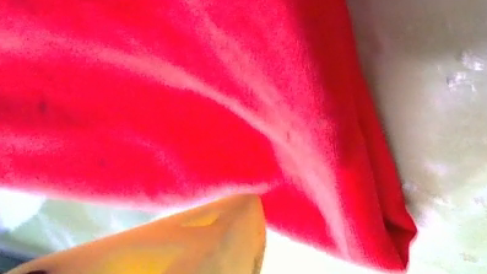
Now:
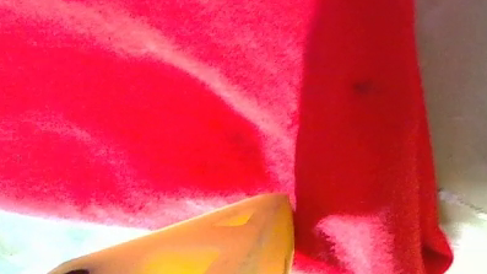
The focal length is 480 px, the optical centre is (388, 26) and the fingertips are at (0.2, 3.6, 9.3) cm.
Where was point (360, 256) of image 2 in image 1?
[339, 231]
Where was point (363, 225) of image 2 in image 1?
[339, 208]
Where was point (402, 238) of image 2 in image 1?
[368, 216]
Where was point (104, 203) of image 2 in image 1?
[168, 192]
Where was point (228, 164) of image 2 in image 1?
[253, 162]
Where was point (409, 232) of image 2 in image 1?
[372, 211]
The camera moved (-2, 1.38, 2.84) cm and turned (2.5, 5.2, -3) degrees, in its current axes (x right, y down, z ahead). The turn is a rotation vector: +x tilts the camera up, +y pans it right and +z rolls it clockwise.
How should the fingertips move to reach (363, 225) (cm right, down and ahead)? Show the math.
In image 1: (339, 208)
Lens distortion: small
With the camera's turn undone = (339, 208) rotated by (-2.5, -5.2, 3) degrees = (283, 231)
Disparity in x = 283 - 363 = -80 px
Pixels from centre = 283 - 388 = -105 px
Depth = (focal length × move right - pixels from centre × move ahead) / disparity = (480 × (-2) - (-105) × 2.84) / (-80) = (-960 - (-298.2)) / (-80) = -661.8 / (-80) = 8.3 cm
Right of the camera = (x - centre x) × depth / focal length = (363 - 388) × 8.3 / 480 = -0.4 cm
Down from the camera = (y - centre y) × depth / focal length = (225 - 26) × 8.3 / 480 = 3.4 cm
Offset = (right, down, depth) - fingertips = (-0.4, 3.4, 8.3) - (0.2, 3.6, 9.3) = (-0.6, -0.2, -1.0) cm
Is that point where the fingertips would close? yes
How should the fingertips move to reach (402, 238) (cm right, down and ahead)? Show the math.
In image 1: (368, 216)
Lens distortion: small
With the camera's turn undone = (368, 216) rotated by (-2.5, -5.2, 3) degrees = (313, 240)
Disparity in x = 313 - 402 = -89 px
Pixels from centre = 313 - 388 = -75 px
Depth = (focal length × move right - pixels from centre × move ahead) / disparity = (480 × (-2) - (-75) × 2.84) / (-89) = (-960 - (-213)) / (-89) = -747 / (-89) = 8.4 cm
Right of the camera = (x - centre x) × depth / focal length = (402 - 388) × 8.4 / 480 = 0.2 cm
Down from the camera = (y - centre y) × depth / focal length = (238 - 26) × 8.4 / 480 = 3.7 cm
Offset = (right, down, depth) - fingertips = (0.2, 3.7, 8.4) - (0.2, 3.6, 9.3) = (0.0, 0.1, -0.9) cm
Is that point where the fingertips would close? yes
